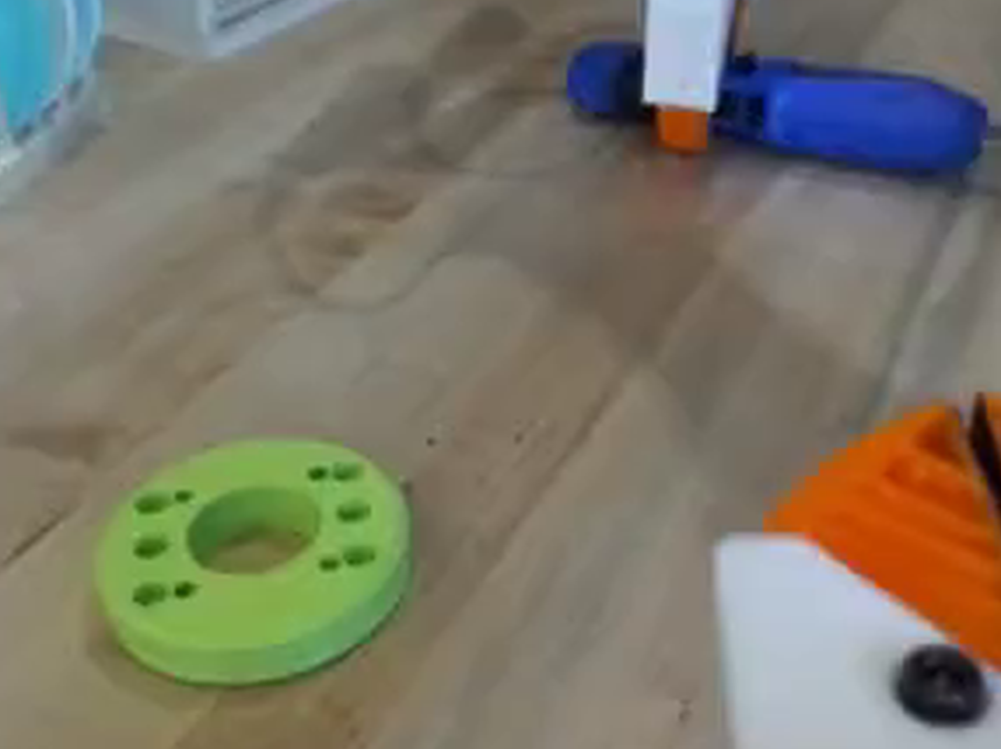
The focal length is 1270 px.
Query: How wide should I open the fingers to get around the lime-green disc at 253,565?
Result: For the lime-green disc at 253,565, the width is 0.089 m.
